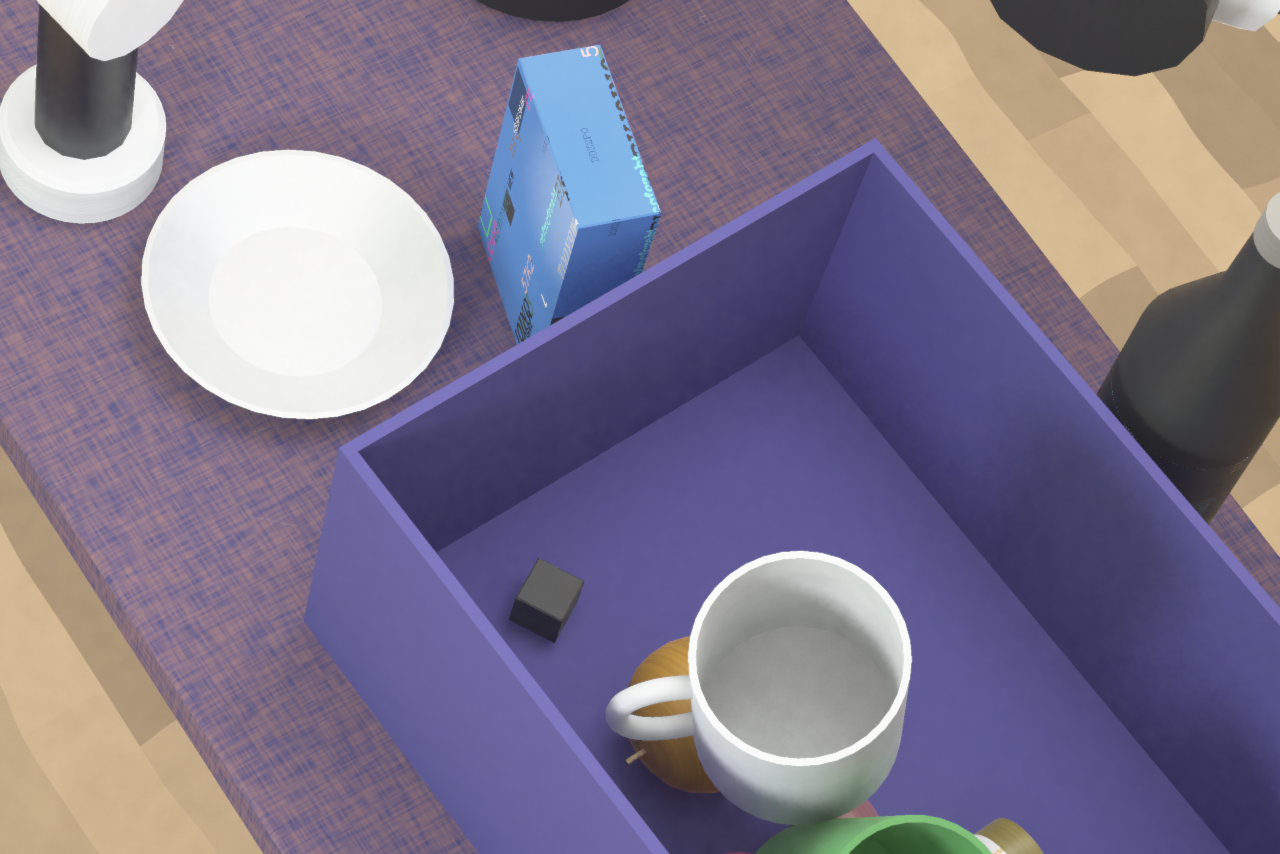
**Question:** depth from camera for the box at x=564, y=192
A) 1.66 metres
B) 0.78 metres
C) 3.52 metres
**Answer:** A

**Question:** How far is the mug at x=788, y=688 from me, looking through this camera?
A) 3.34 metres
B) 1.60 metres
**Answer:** B

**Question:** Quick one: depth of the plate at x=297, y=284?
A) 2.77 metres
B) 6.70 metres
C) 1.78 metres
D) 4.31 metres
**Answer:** C

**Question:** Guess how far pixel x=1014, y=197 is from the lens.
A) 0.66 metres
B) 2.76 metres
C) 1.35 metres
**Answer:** B

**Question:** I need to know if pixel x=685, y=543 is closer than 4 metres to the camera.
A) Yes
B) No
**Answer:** A

